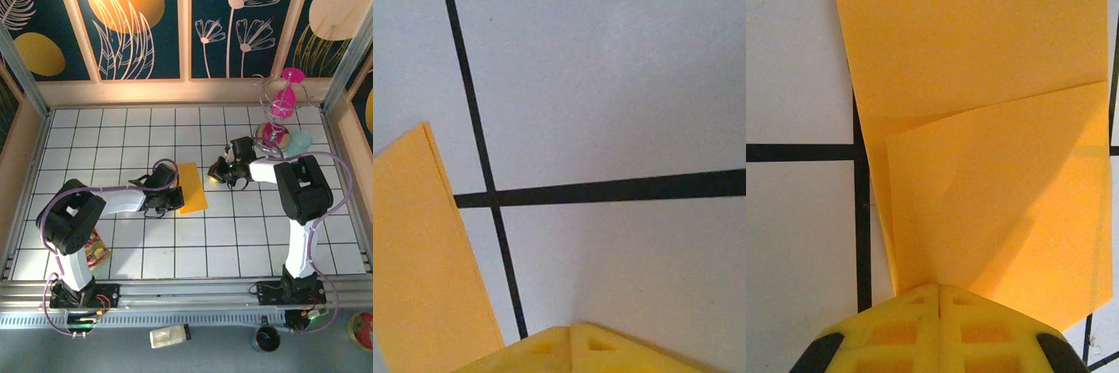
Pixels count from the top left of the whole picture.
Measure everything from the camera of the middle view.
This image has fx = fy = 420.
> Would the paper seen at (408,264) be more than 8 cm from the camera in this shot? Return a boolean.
true
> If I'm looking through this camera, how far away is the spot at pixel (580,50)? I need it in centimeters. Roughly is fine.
approx. 8 cm
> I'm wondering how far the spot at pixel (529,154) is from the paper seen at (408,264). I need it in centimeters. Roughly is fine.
approx. 9 cm
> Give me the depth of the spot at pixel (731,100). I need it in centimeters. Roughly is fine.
approx. 6 cm
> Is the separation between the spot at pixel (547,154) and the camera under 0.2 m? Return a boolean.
true
